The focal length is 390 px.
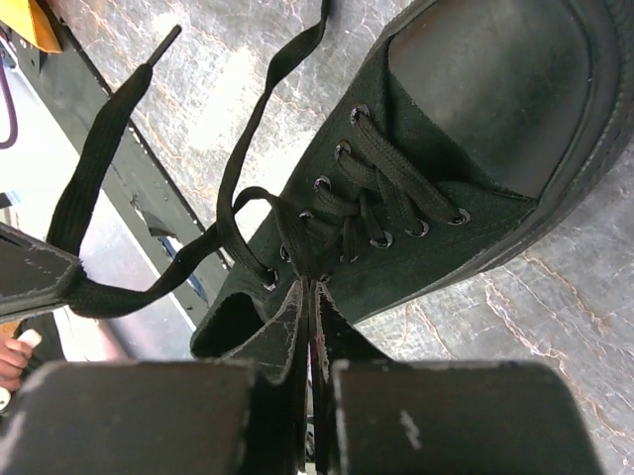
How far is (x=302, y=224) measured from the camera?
159mm

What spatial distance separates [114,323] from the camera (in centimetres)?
58.9

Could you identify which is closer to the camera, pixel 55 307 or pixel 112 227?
pixel 55 307

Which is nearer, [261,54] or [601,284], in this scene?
[601,284]

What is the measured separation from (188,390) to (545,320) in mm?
173

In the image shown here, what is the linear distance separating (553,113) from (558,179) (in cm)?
2.0

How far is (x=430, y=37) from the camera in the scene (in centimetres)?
10.6

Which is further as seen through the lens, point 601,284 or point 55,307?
point 601,284

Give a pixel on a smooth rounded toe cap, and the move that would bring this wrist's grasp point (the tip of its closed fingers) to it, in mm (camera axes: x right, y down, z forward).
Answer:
(485,89), offset (46, -60, -49)

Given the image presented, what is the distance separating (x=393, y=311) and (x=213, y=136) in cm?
16.1

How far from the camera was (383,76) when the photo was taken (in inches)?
4.70

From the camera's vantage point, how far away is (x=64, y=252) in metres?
0.114

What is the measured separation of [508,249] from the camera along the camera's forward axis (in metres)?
0.132

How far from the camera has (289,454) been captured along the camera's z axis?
64 mm

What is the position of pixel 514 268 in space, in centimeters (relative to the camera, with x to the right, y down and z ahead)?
(8.5, 1.3, 16.4)

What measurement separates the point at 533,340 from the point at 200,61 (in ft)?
0.777

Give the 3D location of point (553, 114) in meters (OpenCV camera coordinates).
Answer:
(0.059, -0.031, 0.096)

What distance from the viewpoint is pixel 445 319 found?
0.198 m
